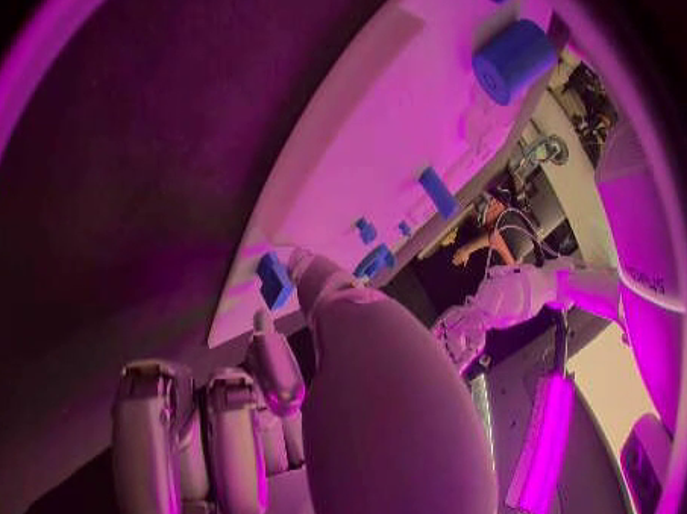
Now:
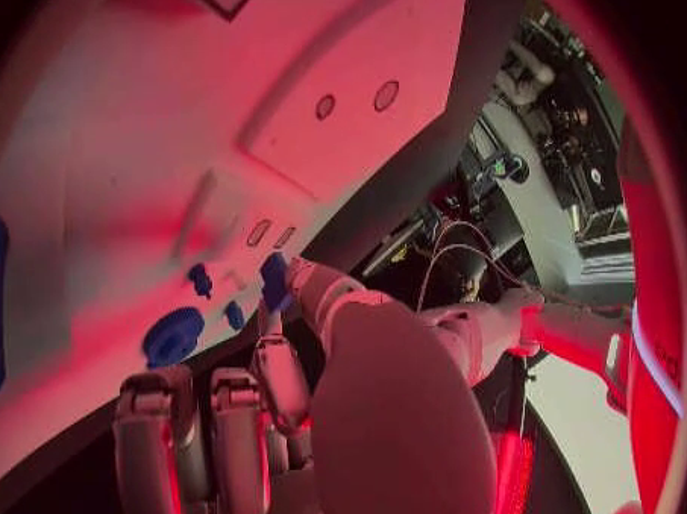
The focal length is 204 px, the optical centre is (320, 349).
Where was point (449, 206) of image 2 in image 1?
[499, 192]
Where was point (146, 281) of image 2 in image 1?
[396, 219]
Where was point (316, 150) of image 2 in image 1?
[459, 177]
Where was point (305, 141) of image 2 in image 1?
[459, 174]
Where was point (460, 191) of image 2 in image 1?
[509, 181]
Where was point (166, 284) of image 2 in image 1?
[395, 225]
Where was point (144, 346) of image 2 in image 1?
[359, 262]
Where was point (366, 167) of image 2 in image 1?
[466, 180]
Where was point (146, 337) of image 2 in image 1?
[365, 255]
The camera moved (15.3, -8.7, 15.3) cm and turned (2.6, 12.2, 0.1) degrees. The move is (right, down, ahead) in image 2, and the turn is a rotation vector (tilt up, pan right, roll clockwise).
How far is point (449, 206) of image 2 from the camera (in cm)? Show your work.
Match in image 1: (499, 192)
Lens distortion: too large to triangulate
Depth ≈ 46.3 cm
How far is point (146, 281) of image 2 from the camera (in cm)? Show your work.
Match in image 1: (396, 219)
Lens distortion: too large to triangulate
Depth ≈ 9.7 cm
